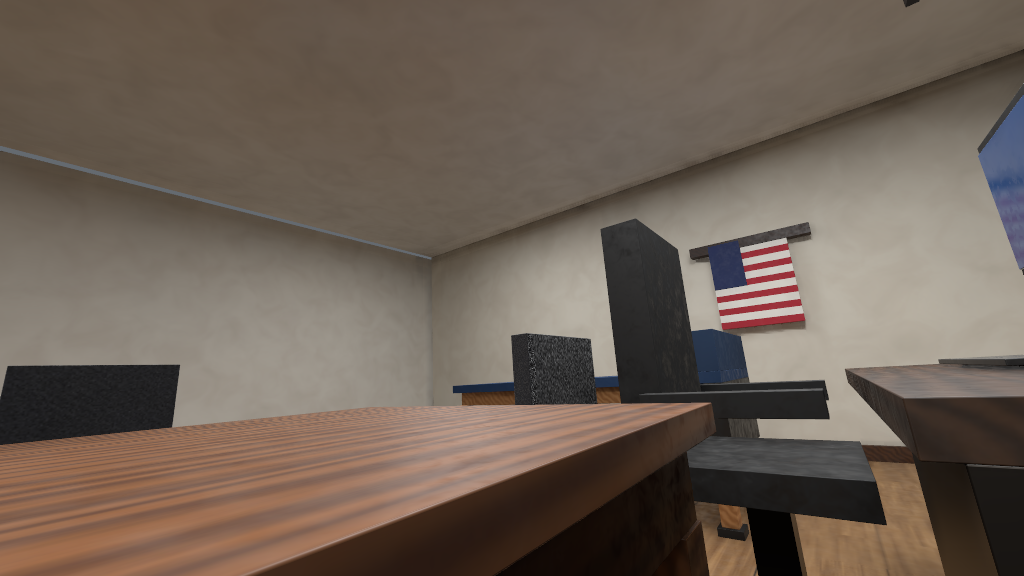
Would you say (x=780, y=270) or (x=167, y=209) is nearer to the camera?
(x=780, y=270)

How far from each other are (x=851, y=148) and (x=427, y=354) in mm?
6035

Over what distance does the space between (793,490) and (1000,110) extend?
4264mm

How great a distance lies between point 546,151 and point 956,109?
132.37 inches

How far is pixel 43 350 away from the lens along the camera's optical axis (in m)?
3.44

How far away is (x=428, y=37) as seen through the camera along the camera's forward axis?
2.60m

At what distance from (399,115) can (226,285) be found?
3.07m

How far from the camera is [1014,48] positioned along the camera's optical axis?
301.0 cm

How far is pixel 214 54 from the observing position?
8.622 ft

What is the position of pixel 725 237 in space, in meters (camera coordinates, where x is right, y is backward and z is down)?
(2.243, -4.136, -0.530)

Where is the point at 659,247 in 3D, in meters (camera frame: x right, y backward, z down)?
(0.506, -1.350, -0.139)

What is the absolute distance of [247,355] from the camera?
4.65 m

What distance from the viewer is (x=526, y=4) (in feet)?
7.92

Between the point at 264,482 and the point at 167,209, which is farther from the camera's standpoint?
the point at 167,209

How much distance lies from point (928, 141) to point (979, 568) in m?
4.42

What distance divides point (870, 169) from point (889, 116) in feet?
1.57

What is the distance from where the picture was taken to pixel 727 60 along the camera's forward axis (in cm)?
295.3

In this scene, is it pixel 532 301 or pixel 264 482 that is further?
pixel 532 301

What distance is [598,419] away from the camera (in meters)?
0.54

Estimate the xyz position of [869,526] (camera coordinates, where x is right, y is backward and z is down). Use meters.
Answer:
(1.785, -1.965, 1.191)

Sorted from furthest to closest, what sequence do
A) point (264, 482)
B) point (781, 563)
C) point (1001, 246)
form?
point (1001, 246), point (781, 563), point (264, 482)

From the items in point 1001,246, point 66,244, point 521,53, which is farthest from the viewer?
point 66,244

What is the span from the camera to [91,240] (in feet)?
12.47
